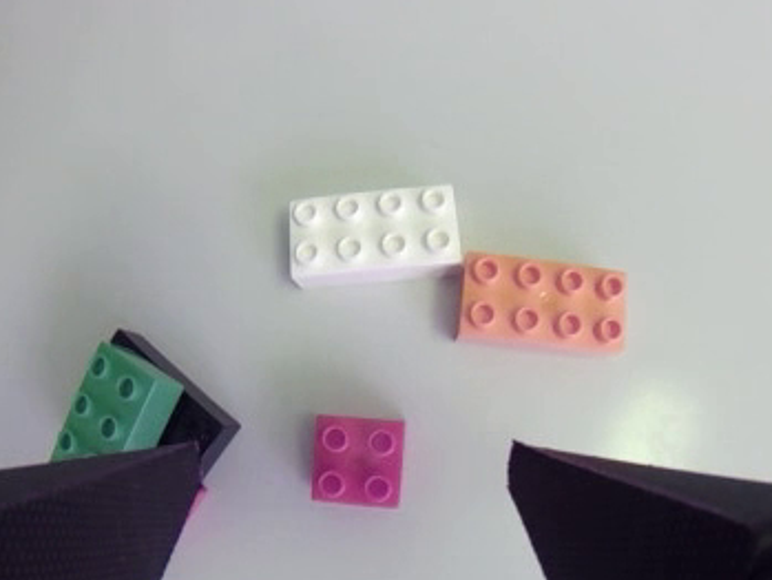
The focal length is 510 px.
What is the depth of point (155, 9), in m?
0.246
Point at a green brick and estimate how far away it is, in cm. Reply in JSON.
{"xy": [127, 395], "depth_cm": 15.9}
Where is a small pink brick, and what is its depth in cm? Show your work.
Position in the image: (359, 443)
Edge pixels: (314, 458), (400, 465)
Span in the image = √((400 − 314)² + (465 − 458)²) = 86 px
True span ≈ 3.0 cm
Depth = focal length × true span / span in the image = 510 × 3.0 / 86 = 17.8 cm
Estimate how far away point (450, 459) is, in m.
0.185
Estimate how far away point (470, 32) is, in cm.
21.6
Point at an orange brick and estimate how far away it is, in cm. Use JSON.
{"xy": [536, 304], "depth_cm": 17.3}
